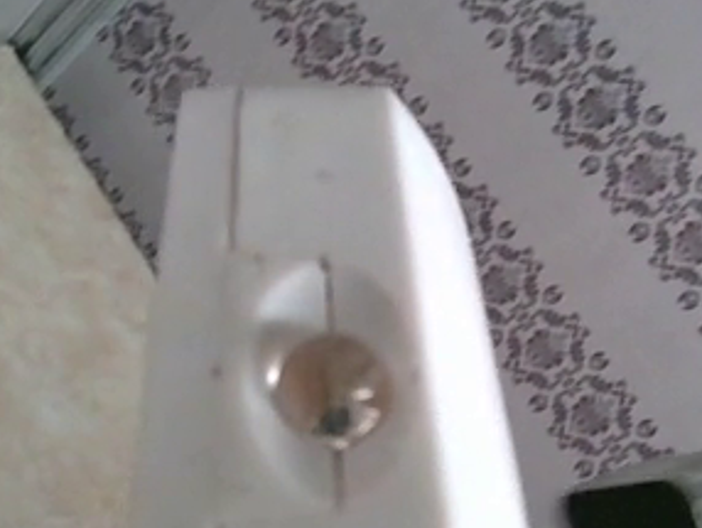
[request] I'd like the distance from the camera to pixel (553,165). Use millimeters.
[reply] 713 mm
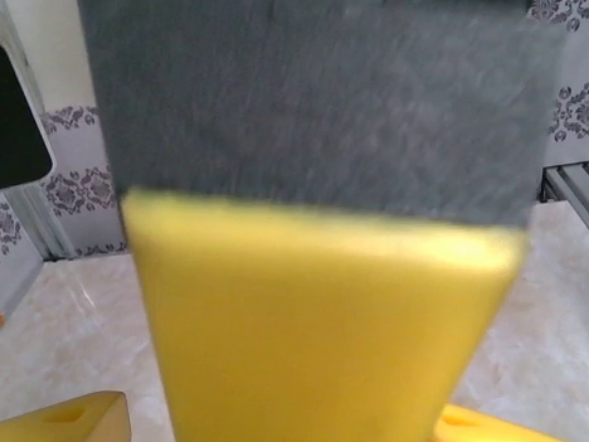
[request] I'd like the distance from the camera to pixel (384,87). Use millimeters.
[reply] 43 mm
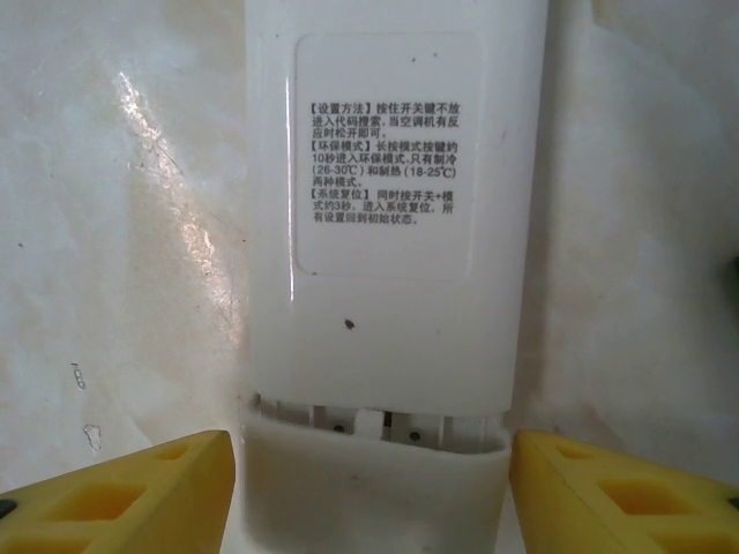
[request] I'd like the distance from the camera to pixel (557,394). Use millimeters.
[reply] 103 mm
